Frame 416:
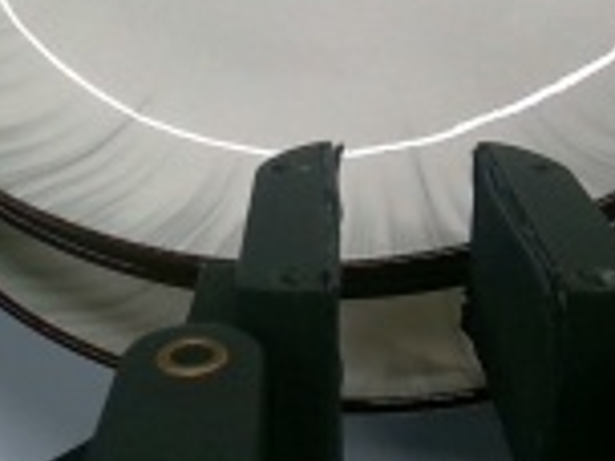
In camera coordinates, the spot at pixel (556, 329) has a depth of 7 centimetres.
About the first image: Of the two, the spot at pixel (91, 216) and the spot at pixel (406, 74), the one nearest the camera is the spot at pixel (91, 216).
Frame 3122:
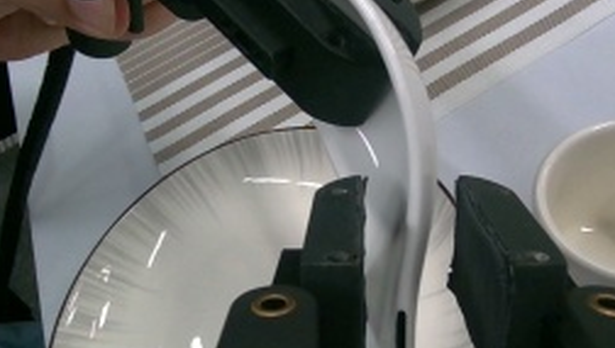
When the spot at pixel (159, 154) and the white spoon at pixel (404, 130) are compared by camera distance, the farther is the spot at pixel (159, 154).
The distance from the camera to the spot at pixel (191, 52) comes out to 40 centimetres.
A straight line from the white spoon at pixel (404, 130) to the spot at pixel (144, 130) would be 29 centimetres long.
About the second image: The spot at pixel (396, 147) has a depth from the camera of 11 centimetres.
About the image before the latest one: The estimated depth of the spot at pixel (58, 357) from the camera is 15 centimetres.
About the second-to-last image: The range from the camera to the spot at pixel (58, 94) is 16 centimetres.
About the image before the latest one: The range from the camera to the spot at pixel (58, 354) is 15 centimetres.
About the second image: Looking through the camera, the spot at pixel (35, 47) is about 21 centimetres away.
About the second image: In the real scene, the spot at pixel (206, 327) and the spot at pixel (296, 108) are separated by 14 centimetres, point to point.
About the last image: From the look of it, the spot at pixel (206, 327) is 25 centimetres from the camera.
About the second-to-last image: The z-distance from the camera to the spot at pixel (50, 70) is 16 centimetres.
